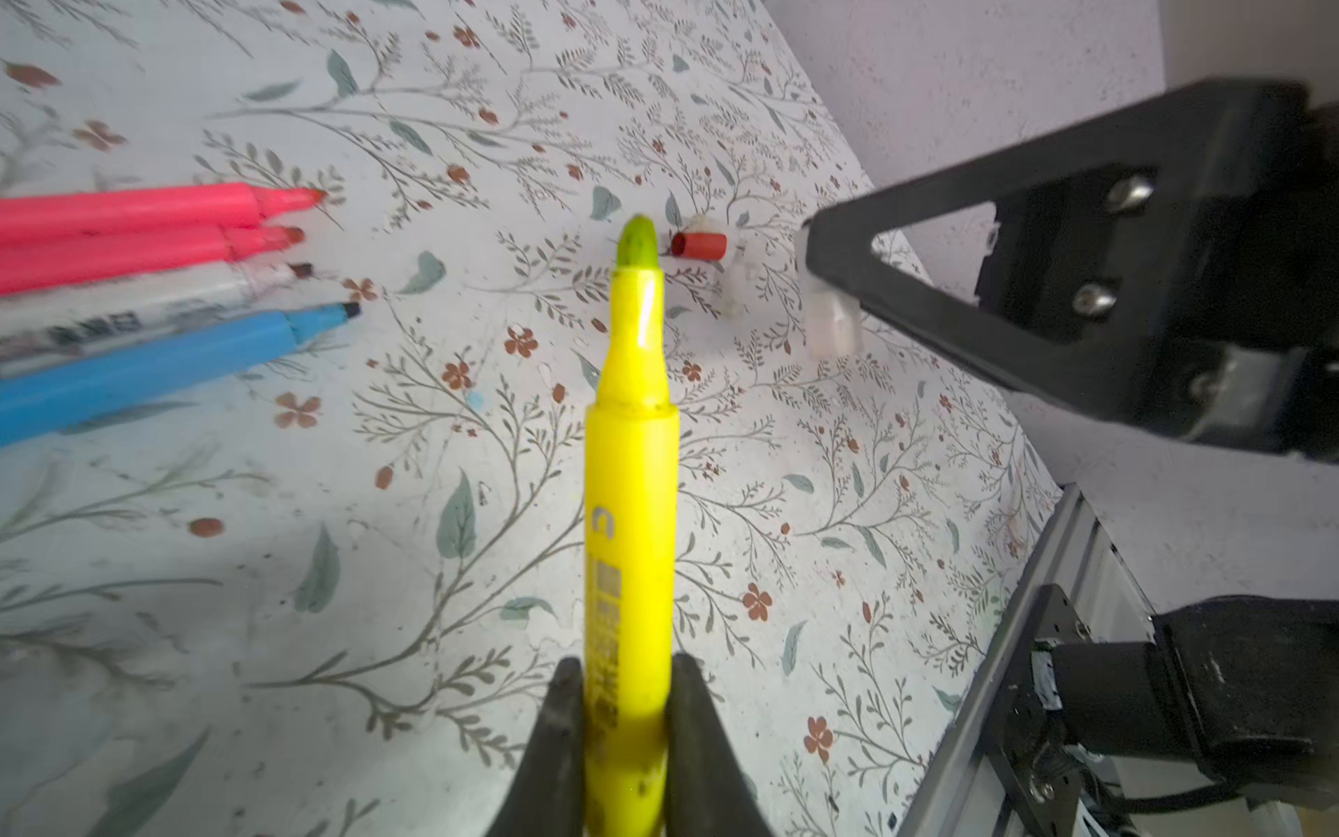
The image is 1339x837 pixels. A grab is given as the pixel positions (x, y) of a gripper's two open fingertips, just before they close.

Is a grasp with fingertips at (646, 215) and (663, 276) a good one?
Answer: No

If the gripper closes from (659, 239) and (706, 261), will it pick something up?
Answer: No

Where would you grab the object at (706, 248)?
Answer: [[663, 214], [727, 289]]

